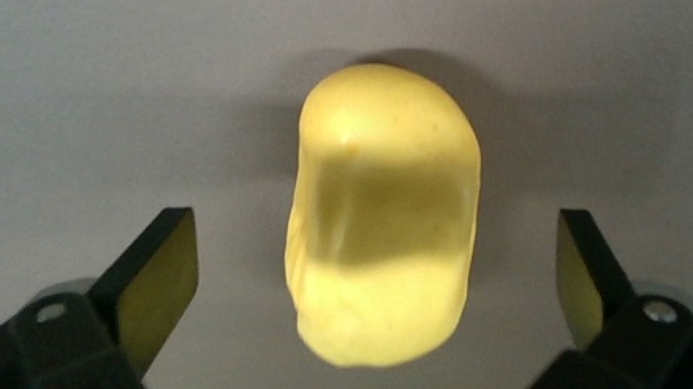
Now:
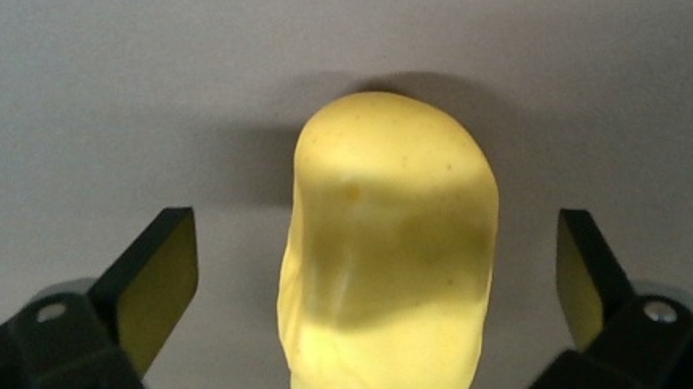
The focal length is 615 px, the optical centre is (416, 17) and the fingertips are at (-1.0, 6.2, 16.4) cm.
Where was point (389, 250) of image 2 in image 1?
[383, 200]
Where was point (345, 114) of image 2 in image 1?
[344, 83]
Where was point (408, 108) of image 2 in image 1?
[400, 77]
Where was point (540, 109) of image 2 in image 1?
[520, 82]
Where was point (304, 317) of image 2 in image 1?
[308, 260]
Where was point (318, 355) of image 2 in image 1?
[321, 292]
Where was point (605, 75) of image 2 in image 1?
[578, 50]
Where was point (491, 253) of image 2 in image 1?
[474, 207]
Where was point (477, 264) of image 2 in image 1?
[460, 214]
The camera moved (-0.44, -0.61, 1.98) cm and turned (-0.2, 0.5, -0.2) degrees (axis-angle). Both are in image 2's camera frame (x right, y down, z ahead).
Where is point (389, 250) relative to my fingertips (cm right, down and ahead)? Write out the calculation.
Same point in image 1: (383, 200)
Lens distortion: small
Without the rotation = (383, 200) rotated by (0.2, -0.5, 0.2) degrees = (377, 198)
Disparity in y = 198 - 250 = -52 px
Pixels from centre = 198 - 17 = 181 px
Depth = (focal length * move down - pixels from centre * move ahead) / disparity = (615 * (-0.61) - 181 * 1.98) / (-52) = (-375.15 - 358.38) / (-52) = -733.53 / (-52) = 14.1 cm
Right of the camera = (x - centre x) * depth / focal length = (389 - 416) * 14.1 / 615 = -0.6 cm
Down from the camera = (y - centre y) * depth / focal length = (250 - 17) * 14.1 / 615 = 5.3 cm
Offset = (right, down, depth) - fingertips = (-0.6, 5.3, 14.1) - (-1.0, 6.2, 16.4) = (0.4, -0.9, -2.3) cm
Would the fingertips close on that exact spot? maybe
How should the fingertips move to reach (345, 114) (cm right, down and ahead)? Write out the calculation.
Same point in image 1: (344, 83)
Lens distortion: small
Without the rotation = (344, 83) rotated by (0.2, -0.5, 0.2) degrees = (338, 81)
Disparity in y = 81 - 114 = -33 px
Pixels from centre = 81 - 17 = 64 px
Depth = (focal length * move down - pixels from centre * move ahead) / disparity = (615 * (-0.61) - 64 * 1.98) / (-33) = (-375.15 - 126.72) / (-33) = -501.87 / (-33) = 15.2 cm
Right of the camera = (x - centre x) * depth / focal length = (345 - 416) * 15.2 / 615 = -1.8 cm
Down from the camera = (y - centre y) * depth / focal length = (114 - 17) * 15.2 / 615 = 2.4 cm
Offset = (right, down, depth) - fingertips = (-1.8, 2.4, 15.2) - (-1.0, 6.2, 16.4) = (-0.8, -3.8, -1.2) cm
Would the fingertips close on that exact spot? no
